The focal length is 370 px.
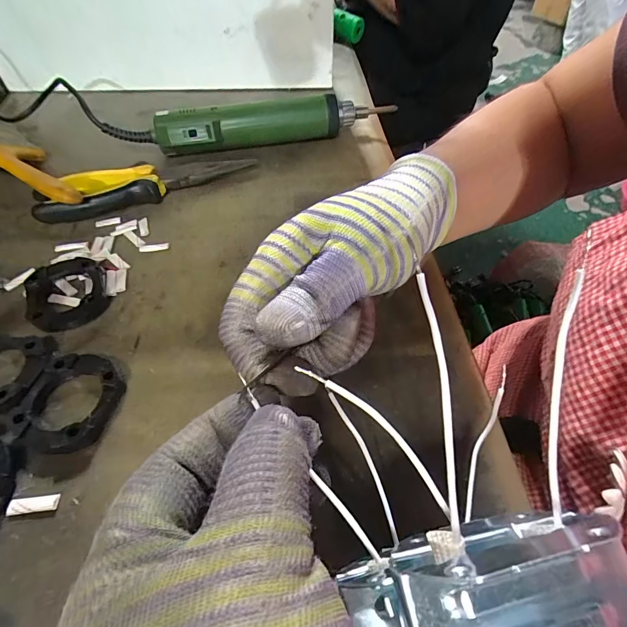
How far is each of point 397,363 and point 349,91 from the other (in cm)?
40.9

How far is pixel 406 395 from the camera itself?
0.729 feet

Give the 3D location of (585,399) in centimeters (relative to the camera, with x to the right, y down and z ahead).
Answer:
(14.0, 4.4, 19.3)

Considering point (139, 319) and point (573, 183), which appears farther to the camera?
point (573, 183)

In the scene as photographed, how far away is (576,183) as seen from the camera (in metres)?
0.301

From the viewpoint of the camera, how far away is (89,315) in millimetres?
259

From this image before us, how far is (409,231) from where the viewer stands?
6.73 inches

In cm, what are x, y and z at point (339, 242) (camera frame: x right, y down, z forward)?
(1.1, -3.1, 16.1)

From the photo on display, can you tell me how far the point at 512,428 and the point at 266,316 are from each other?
0.811ft

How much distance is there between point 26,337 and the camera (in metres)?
0.251

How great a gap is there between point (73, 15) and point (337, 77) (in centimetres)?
30.0

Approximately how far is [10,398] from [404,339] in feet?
0.778

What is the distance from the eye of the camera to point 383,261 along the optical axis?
16.3cm

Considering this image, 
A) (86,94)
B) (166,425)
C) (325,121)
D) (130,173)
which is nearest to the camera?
(166,425)

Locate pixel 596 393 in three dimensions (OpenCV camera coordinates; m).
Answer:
(0.143, 0.040, 0.190)

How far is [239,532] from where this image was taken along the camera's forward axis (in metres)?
0.087

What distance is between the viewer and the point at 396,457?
0.660ft

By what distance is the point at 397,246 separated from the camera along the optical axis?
166 mm

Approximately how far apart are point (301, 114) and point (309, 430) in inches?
13.71

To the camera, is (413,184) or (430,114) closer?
(413,184)

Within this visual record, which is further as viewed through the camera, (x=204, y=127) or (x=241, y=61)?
(x=241, y=61)

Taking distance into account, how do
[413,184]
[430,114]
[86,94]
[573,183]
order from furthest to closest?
[430,114] > [86,94] > [573,183] > [413,184]

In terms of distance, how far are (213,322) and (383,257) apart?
0.143 metres
